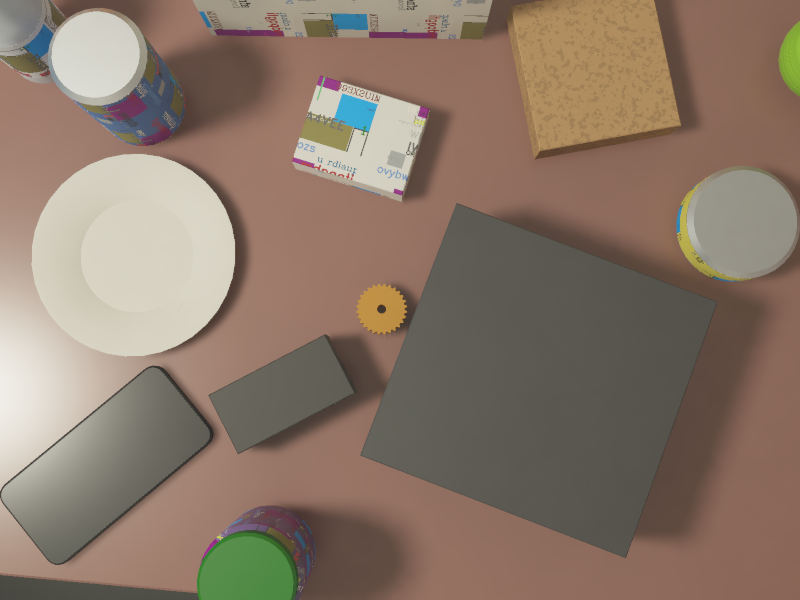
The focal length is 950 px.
Prompt: From the camera, how far is the surface at (181,102)?
Response: Seen from the camera, the surface at (181,102) lies at a depth of 72.8 cm.

Prompt: What distance separates the phone @ (106,464) from the camera?
Response: From the lens, the phone @ (106,464) is about 71.7 cm away.

Prompt: In this photo, does the jar @ (258,558) lie less than 130 cm from the point the shot was taken from? Answer yes or no.
Response: Yes

Prompt: How far apart, point to point, are the phone @ (106,464) and the gear @ (378,300)?
Response: Taking depth into account, the phone @ (106,464) and the gear @ (378,300) are 24.0 cm apart.

Prompt: Under 30 cm from the camera, the box @ (540,380)? Answer yes or no.
Response: No

Prompt: distance camera the gear @ (378,300)
Response: From the lens, the gear @ (378,300) is about 72.1 cm away.

